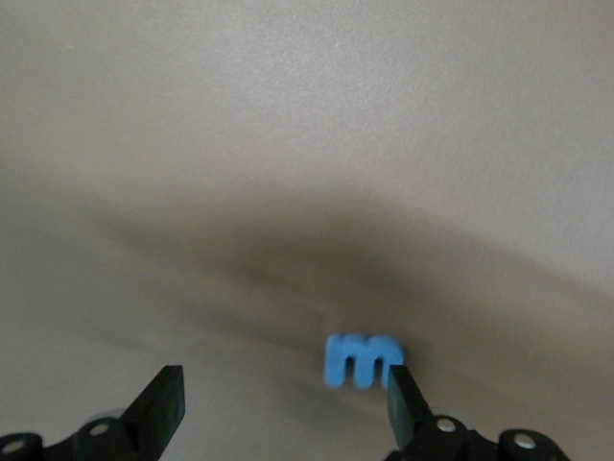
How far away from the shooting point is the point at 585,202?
0.534 feet

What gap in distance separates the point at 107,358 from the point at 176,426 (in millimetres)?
65

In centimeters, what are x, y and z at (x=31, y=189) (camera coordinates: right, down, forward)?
(-12.5, -2.0, 16.5)

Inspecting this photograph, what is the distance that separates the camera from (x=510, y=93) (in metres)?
0.153

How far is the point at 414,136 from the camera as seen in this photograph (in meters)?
0.158

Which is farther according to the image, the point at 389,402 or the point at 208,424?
the point at 208,424

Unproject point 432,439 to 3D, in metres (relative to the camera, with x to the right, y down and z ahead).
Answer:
(0.033, 0.055, 0.100)

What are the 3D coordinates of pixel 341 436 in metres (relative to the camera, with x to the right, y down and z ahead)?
(0.016, 0.105, 0.193)

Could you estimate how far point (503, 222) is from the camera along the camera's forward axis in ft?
0.543

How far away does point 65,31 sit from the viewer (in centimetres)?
14.9

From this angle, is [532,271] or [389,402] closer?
[389,402]

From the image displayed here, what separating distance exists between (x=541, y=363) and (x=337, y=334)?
0.335ft

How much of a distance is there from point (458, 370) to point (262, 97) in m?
0.158

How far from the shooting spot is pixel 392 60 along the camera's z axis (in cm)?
15.0

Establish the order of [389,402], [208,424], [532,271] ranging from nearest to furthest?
[389,402] < [532,271] < [208,424]

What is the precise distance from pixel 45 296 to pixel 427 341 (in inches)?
7.29

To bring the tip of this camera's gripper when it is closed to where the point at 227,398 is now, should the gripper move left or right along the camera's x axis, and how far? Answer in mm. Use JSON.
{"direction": "left", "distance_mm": 31}

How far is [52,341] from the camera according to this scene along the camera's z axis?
18.2 centimetres

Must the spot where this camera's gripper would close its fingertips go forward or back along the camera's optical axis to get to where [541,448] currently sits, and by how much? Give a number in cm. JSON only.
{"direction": "back", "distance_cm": 7.0}

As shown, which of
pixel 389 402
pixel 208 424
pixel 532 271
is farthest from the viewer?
pixel 208 424

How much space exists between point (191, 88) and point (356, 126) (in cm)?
7.1

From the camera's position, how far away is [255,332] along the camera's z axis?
0.180m

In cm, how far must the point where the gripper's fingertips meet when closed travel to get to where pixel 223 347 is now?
3.7

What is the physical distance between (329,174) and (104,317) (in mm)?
128

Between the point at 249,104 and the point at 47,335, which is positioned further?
the point at 47,335

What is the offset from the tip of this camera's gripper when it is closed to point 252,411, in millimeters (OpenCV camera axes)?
(-19, 29, 26)

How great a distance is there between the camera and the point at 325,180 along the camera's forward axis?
16.2cm
